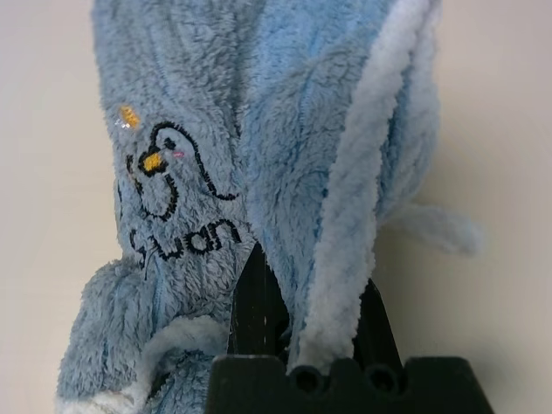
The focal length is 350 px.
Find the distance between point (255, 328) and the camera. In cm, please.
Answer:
8.0
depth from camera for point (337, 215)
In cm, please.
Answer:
7.8
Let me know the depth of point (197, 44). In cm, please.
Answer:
8.4
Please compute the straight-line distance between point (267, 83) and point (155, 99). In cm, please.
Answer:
2.9
